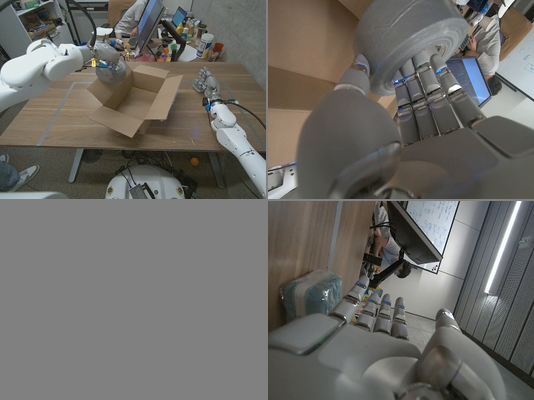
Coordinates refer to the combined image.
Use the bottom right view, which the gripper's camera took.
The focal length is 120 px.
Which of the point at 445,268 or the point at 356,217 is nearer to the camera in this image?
the point at 356,217

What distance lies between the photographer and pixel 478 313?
174.0cm

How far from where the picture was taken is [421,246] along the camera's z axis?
2.085 feet

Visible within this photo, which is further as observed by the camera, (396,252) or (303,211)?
(396,252)

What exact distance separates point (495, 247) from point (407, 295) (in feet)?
4.79

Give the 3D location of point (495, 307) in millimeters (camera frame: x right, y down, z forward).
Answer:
(1209, 89, 1513)

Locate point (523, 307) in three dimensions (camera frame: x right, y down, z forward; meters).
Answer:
(1.270, 0.067, 1.208)

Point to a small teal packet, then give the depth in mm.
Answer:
(309, 298), 156 mm

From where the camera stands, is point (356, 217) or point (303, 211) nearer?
point (303, 211)

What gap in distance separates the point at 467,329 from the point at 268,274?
2155 millimetres

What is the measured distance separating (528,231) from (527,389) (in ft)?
4.93

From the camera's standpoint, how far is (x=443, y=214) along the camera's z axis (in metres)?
1.81

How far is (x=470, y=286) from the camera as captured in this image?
6.696ft

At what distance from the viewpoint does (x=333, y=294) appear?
18.7cm

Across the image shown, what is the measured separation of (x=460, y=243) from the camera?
210.2 centimetres

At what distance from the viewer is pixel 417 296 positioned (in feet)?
7.19

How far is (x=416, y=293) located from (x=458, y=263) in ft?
2.95

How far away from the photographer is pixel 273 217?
12.8 cm
